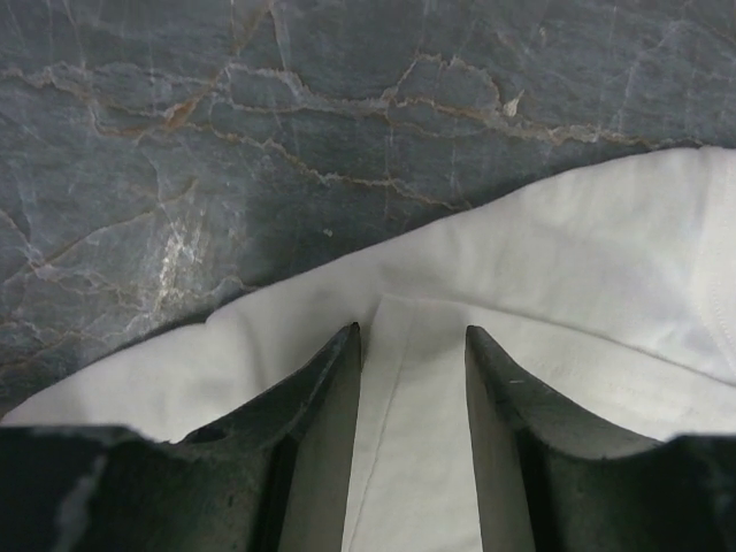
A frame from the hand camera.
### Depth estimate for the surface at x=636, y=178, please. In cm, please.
~15.3 cm

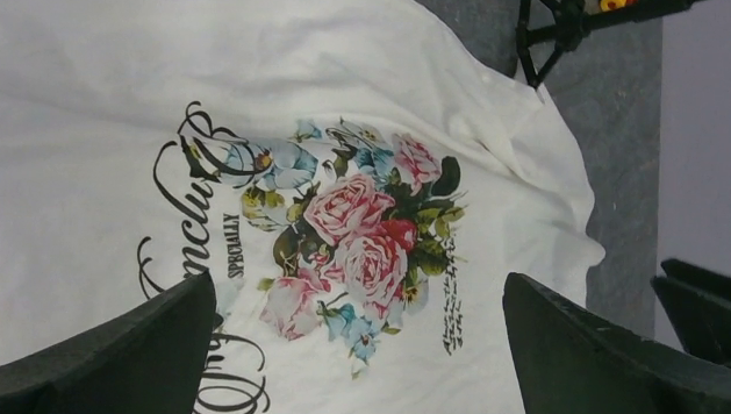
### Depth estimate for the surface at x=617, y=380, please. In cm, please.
~8.1 cm

